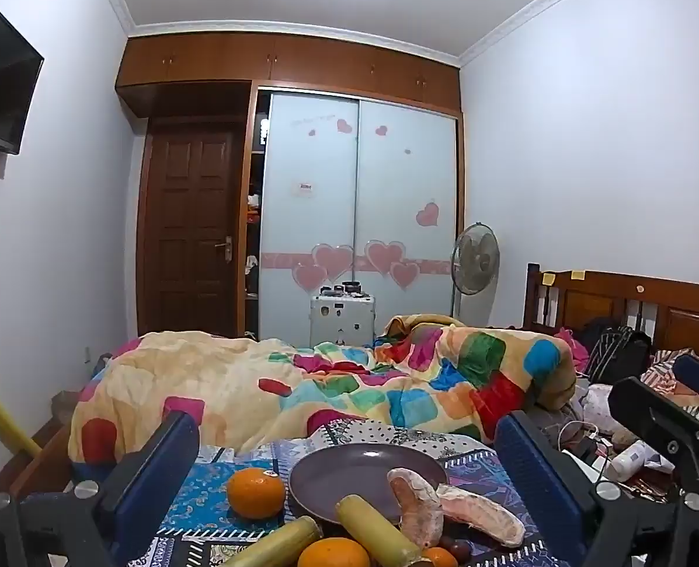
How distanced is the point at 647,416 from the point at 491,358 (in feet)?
2.748

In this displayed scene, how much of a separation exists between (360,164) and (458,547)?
92.40 inches

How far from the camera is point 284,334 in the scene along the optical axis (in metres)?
2.289

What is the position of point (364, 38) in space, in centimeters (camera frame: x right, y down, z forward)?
(11.3, -183.1, 222.1)

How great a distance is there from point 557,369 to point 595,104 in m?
1.366

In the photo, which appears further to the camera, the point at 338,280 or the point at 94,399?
the point at 338,280

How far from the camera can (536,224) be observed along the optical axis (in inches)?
70.30

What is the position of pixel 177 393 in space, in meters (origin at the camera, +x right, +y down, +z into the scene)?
(-0.382, 0.237, 0.701)

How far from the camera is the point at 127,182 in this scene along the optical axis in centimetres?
242.3

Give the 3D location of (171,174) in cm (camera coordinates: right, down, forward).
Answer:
(-143.3, -90.9, 257.8)

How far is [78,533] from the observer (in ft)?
0.142

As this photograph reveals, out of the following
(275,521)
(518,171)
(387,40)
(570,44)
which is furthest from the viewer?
(387,40)

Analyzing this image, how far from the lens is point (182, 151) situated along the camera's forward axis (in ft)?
8.484

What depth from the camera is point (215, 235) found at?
2.693 m

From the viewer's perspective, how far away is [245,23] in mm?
1991

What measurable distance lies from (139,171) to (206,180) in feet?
1.990

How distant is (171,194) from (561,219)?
107.46 inches

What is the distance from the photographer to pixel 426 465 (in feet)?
1.394

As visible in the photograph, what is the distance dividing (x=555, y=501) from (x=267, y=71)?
261.3cm

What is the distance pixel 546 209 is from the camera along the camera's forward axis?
1.707m

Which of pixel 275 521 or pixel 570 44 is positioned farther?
pixel 570 44

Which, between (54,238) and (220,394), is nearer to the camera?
(220,394)

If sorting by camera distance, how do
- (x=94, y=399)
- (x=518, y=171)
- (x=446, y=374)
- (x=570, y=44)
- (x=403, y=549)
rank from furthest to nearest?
(x=518, y=171)
(x=570, y=44)
(x=446, y=374)
(x=94, y=399)
(x=403, y=549)
